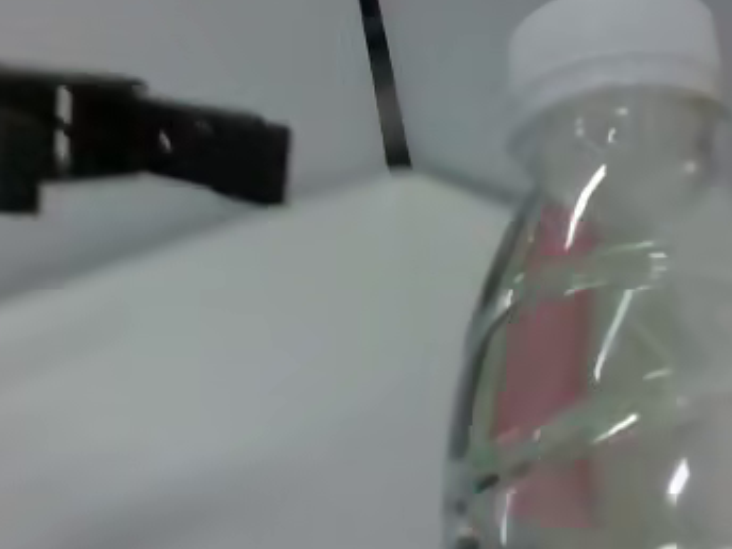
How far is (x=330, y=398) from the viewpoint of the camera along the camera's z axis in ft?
2.056

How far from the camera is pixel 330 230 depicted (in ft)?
2.800

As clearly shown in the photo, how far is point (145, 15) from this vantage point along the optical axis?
85.5cm

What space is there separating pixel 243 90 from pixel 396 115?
0.398ft

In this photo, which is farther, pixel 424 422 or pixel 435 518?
pixel 424 422

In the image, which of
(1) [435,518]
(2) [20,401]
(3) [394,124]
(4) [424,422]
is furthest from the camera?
(3) [394,124]

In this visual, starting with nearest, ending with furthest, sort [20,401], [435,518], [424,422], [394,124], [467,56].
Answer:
[435,518] → [424,422] → [20,401] → [467,56] → [394,124]

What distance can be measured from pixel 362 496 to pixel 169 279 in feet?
1.051

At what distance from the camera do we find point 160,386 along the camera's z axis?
0.677m

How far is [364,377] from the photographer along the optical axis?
64.2cm

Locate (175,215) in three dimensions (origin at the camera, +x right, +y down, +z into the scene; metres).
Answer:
(-0.135, -0.041, 0.909)

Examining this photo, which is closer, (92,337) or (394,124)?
(92,337)

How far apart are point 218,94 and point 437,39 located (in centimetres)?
15.7

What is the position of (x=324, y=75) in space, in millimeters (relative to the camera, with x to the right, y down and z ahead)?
(-30, -144, 926)

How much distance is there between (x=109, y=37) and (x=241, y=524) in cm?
42.4

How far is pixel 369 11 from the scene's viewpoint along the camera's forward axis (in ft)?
3.034

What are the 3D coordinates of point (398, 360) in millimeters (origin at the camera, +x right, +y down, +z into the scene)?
(17, 44, 654)

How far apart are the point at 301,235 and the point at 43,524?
1.095ft

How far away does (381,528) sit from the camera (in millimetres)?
516

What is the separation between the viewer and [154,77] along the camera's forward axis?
870 millimetres

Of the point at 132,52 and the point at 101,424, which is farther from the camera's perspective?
the point at 132,52

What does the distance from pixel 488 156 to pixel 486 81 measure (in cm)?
5.5

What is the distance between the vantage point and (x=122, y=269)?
85.4cm
